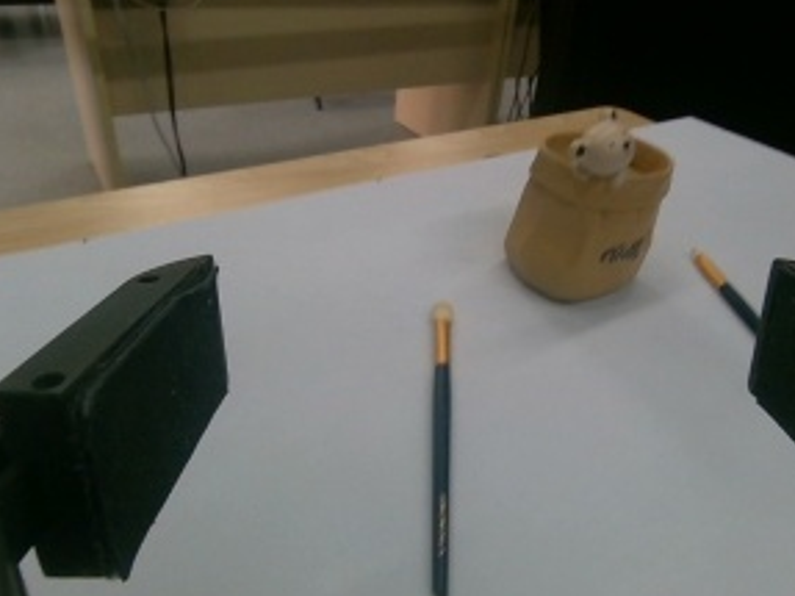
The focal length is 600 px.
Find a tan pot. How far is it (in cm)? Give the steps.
Pixel: (583, 220)
Edge pixels: (525, 193), (650, 239)
Span in the image = sqrt((650 - 525)^2 + (239 - 193)^2) = 133 px
Actual span: about 7.4 cm
Distance from the camera = focal length * actual span / span in the image = 600 * 7.4 / 133 = 33.4 cm
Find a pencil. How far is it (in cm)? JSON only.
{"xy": [710, 270], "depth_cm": 37.5}
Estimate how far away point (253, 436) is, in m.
0.244
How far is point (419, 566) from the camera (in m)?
0.206
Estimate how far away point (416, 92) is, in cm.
229.9
